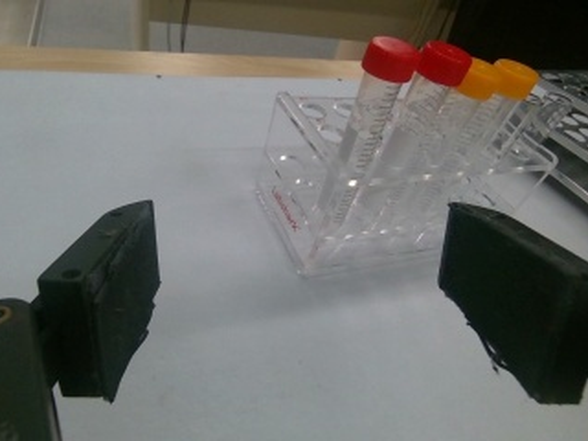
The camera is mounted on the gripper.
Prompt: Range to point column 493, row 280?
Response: I'd estimate 8.7 centimeters.

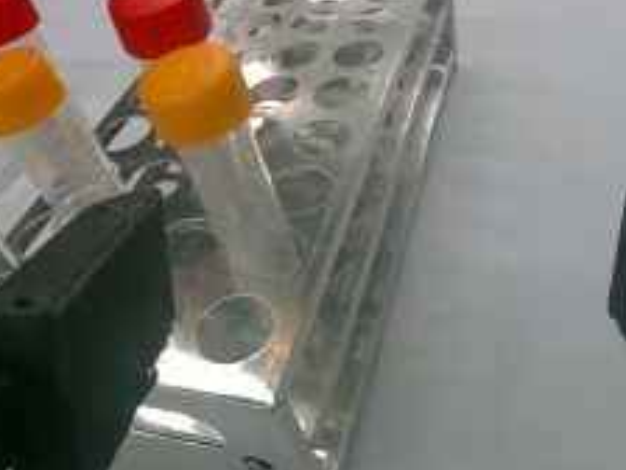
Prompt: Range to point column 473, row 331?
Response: I'd estimate 21.4 centimeters.

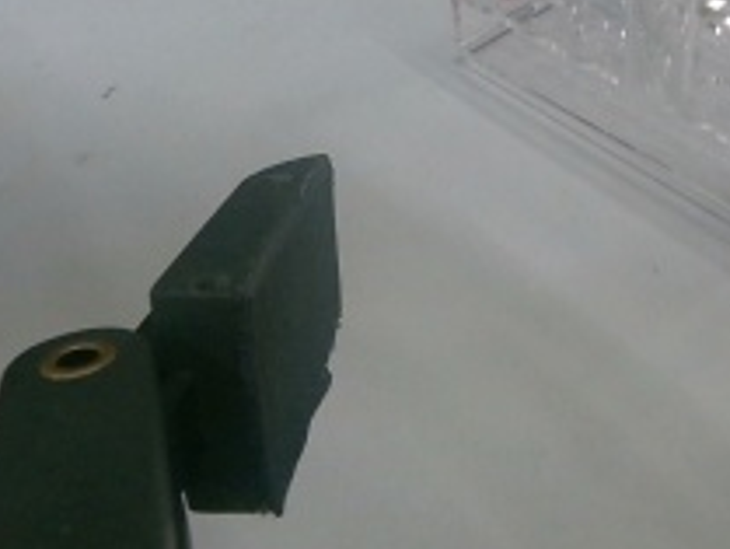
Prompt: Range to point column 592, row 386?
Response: I'd estimate 20.7 centimeters.

